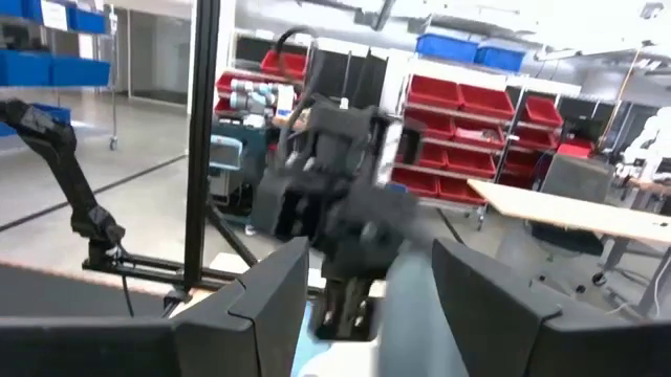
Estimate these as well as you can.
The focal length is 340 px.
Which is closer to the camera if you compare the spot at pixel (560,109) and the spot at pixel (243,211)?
spot at pixel (243,211)
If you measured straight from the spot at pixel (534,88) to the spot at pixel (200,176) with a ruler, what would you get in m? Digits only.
4.83
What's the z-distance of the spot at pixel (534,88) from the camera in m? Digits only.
4.40
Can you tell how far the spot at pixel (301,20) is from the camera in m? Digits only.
4.66
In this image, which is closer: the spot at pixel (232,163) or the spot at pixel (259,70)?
spot at pixel (232,163)
